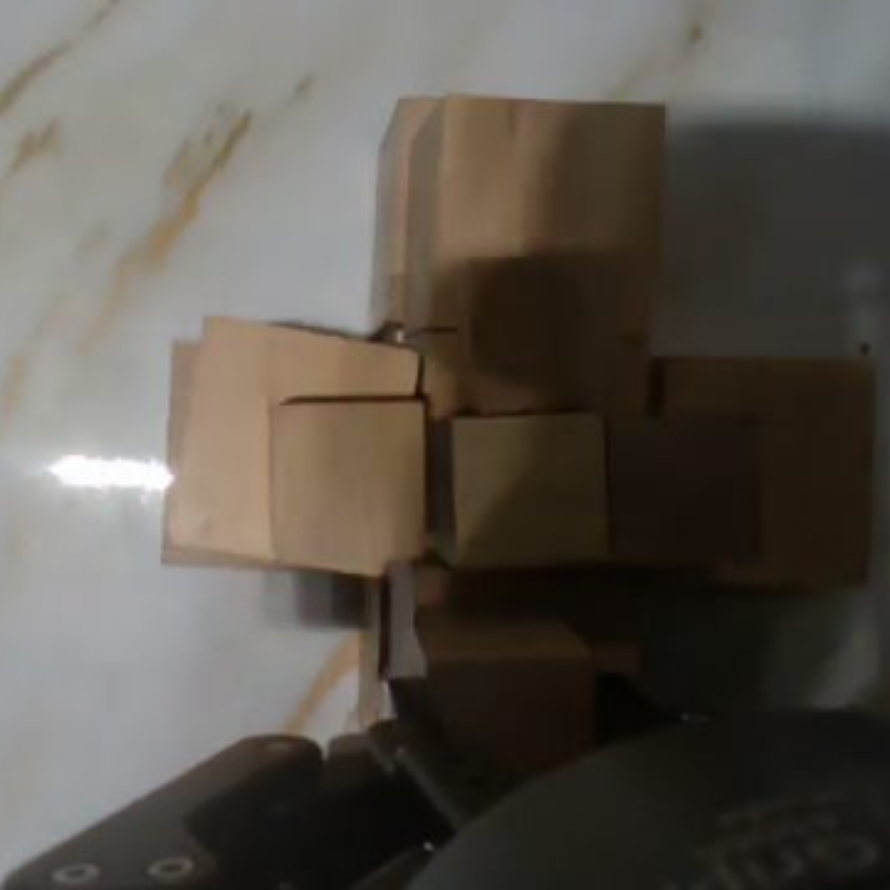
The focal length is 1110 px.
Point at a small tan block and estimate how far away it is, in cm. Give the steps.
Location: (344, 443)
Edge pixels: (348, 401), (348, 572)
Span in pixels = 572 − 401 = 171 px
Actual span ≈ 3.6 cm
Distance from the camera = focal length × actual span ÷ span in pixels = 1110 × 3.6 ÷ 171 = 23.4 cm
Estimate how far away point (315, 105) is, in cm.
33.9
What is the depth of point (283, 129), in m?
0.339
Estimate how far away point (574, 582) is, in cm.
22.6
